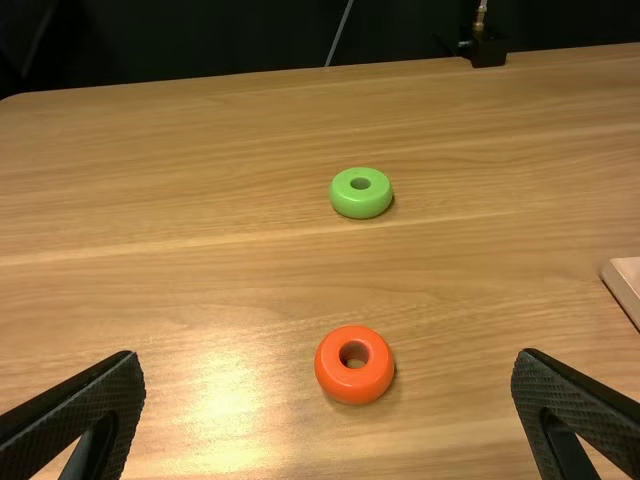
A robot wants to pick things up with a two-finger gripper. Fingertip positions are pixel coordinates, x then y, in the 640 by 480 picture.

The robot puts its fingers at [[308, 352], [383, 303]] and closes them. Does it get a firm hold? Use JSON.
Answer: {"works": false, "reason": "slips"}

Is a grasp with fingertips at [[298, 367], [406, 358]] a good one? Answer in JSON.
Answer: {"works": true}

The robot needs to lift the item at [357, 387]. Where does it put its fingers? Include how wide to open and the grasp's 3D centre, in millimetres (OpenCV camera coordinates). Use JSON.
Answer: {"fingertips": [[296, 369], [411, 373]], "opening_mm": 64, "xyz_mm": [17, 75, 218]}

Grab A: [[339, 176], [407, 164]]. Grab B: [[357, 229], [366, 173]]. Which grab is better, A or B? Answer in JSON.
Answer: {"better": "B", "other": "misses"}

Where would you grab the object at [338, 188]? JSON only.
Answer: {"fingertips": [[317, 198], [404, 199]]}

